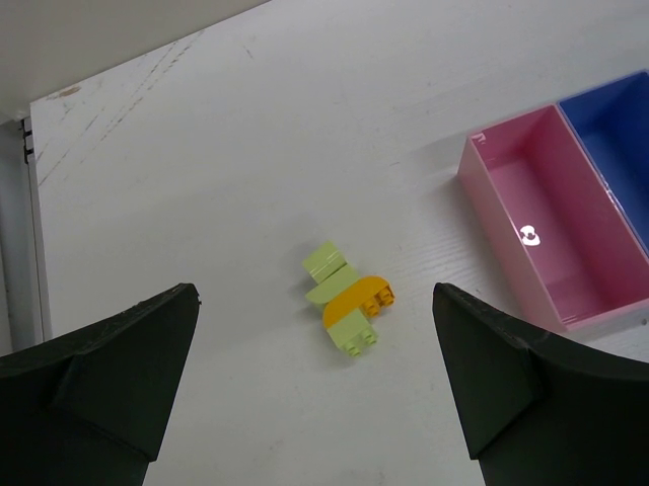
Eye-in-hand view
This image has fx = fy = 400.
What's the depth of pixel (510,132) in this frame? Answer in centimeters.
Pixel (510,132) is at a depth of 33.3 centimeters.
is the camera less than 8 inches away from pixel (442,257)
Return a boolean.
false
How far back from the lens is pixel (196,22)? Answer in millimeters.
Pixel (196,22) appears at a camera distance of 486 millimeters.
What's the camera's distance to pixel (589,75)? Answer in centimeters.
The camera is separated from pixel (589,75) by 39.0 centimeters.
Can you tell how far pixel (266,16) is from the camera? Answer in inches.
In this image, the depth of pixel (266,16) is roughly 19.1 inches.
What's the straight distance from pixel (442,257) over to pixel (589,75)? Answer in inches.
A string stretched from pixel (442,257) to pixel (589,75) would measure 9.4 inches.
